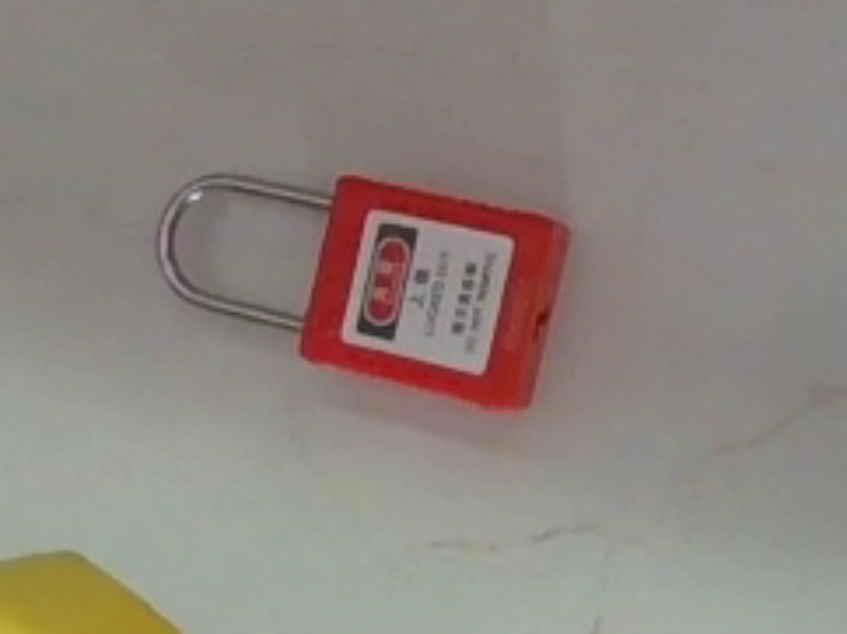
the padlock at 439,285 - width: 3.8 centimetres
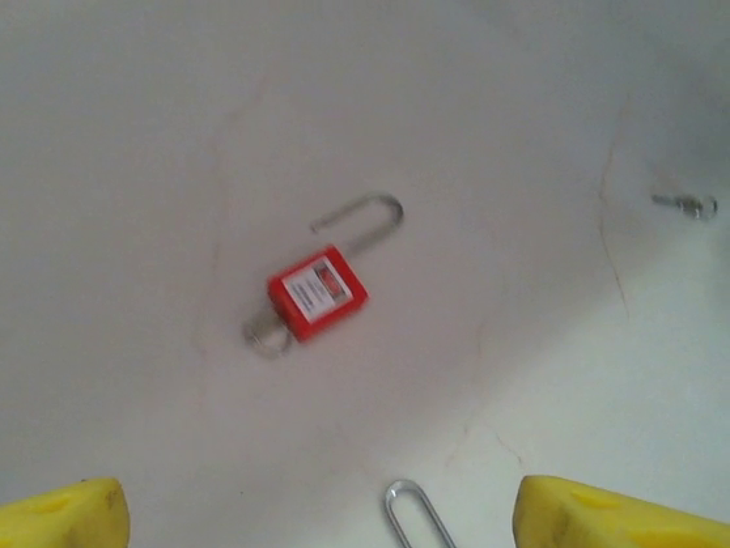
the white label at 318,291 - width: 3.0 centimetres
